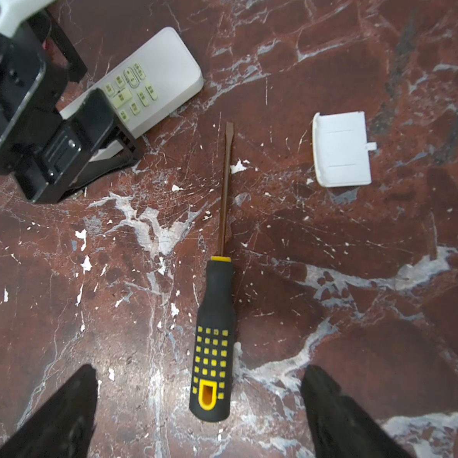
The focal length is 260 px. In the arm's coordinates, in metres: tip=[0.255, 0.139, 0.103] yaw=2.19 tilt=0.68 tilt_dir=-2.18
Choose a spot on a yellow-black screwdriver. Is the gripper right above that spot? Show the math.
Yellow-black screwdriver: at (214, 343)
Spot straight below the gripper: (222, 334)
Gap right in the image ~ -0.005 m
Gap up in the image ~ -0.005 m
Image right, in the arm's axes = (cos(yaw), sin(yaw)) = (cos(2.19), sin(2.19)) = (-0.580, 0.814)
Image up, in the arm's axes = (-sin(yaw), cos(yaw)) = (-0.814, -0.580)
Move = gap right * image right + gap up * image up = -0.005 * (-0.580, 0.814) + (-0.005) * (-0.814, -0.580) = (0.007, -0.001) m
New position = tip + move = (0.255, 0.139) + (0.007, -0.001) = (0.262, 0.138) m
Length of the move = sqrt(0.007**2 + (-0.001)**2) = 0.007 m
Lined up (within 0.02 m)? 0.007 < 0.02, so yes
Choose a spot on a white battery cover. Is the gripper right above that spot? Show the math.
White battery cover: at (341, 149)
Spot straight below the gripper: (222, 334)
Gap right in the image ~ 0.081 m
Gap up in the image ~ 0.114 m
Image right, in the arm's axes = (cos(yaw), sin(yaw)) = (cos(2.19), sin(2.19)) = (-0.580, 0.814)
Image up, in the arm's axes = (-sin(yaw), cos(yaw)) = (-0.814, -0.580)
Move = gap right * image right + gap up * image up = 0.081 * (-0.580, 0.814) + 0.114 * (-0.814, -0.580) = (-0.140, 0.000) m
New position = tip + move = (0.255, 0.139) + (-0.140, 0.000) = (0.115, 0.139) m
Length of the move = sqrt((-0.140)**2 + 0.000**2) = 0.140 m
Lined up (within 0.02 m)? 0.140 >= 0.02, so no
